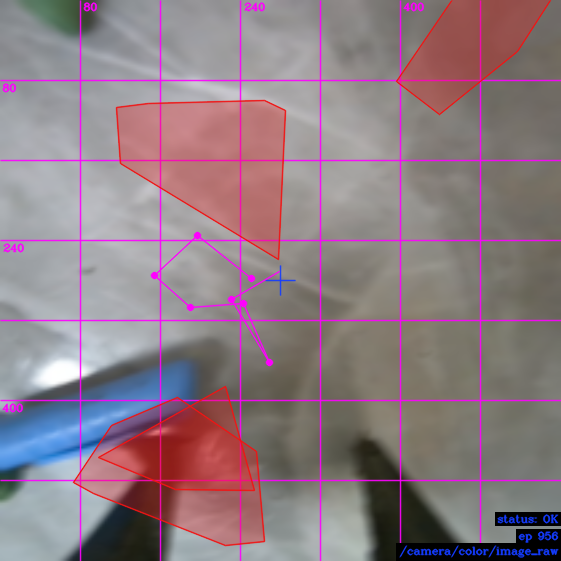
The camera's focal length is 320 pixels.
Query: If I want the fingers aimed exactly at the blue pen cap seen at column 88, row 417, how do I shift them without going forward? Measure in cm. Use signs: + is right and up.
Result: [-4.6, +2.0]
